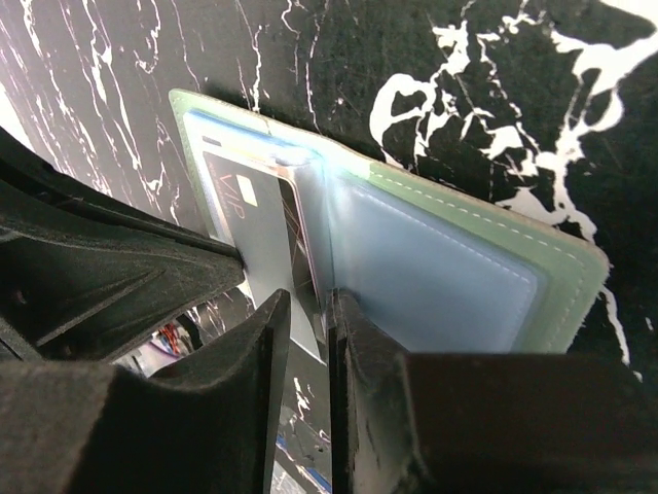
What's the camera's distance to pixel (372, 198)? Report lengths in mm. 110 millimetres.
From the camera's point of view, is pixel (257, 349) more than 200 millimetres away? No.
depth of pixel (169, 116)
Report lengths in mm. 190 millimetres.
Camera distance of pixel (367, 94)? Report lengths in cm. 10.3 centimetres.
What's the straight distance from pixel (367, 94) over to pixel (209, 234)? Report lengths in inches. 5.6 inches.
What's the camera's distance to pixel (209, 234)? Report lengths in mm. 221 millimetres.
